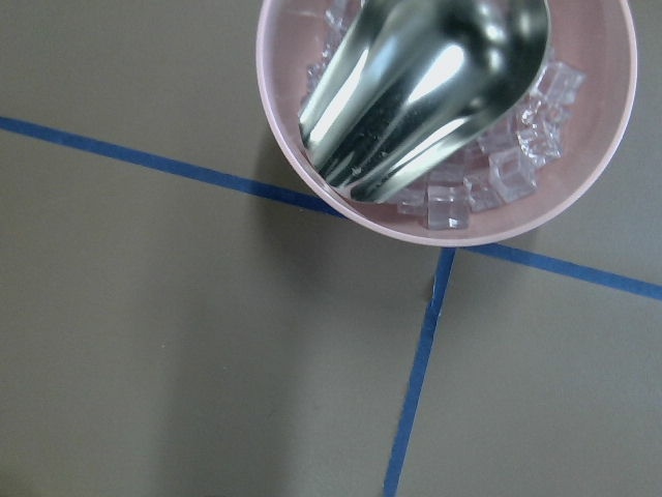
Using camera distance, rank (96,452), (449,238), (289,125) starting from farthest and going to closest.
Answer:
(96,452) > (289,125) > (449,238)

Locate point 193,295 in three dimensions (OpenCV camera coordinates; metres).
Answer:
(-0.098, 0.035, 0.340)

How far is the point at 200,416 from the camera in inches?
13.23

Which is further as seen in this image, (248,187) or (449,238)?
(248,187)

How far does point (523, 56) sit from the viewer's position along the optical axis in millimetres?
256

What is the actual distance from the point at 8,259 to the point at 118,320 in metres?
0.090

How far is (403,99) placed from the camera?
0.903 feet

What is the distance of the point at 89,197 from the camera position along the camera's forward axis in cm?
34.3

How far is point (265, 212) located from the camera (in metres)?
0.343

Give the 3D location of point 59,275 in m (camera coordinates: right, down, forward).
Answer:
(-0.194, 0.021, 0.340)

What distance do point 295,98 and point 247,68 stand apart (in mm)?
76

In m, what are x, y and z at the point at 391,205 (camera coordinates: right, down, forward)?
(0.038, -0.026, 0.304)

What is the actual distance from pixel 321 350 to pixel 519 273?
0.497 feet

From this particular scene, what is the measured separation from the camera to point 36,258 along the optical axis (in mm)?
341

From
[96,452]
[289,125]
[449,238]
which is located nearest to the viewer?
[449,238]

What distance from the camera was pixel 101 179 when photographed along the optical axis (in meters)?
0.344

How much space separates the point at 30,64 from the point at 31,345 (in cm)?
20.3

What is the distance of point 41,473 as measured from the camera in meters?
0.333

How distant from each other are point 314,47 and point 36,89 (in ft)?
0.681

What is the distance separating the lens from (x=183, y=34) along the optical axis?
34.9 cm

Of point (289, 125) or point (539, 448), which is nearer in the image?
point (289, 125)

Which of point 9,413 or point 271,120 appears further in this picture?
point 9,413

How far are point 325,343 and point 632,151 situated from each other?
26.2 centimetres
